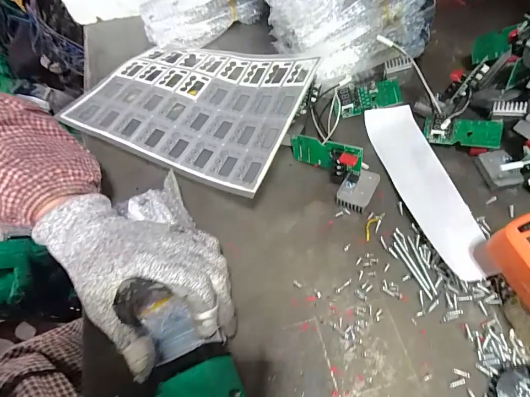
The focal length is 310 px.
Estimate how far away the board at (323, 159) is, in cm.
32.9
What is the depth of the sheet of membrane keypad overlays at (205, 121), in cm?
36.3
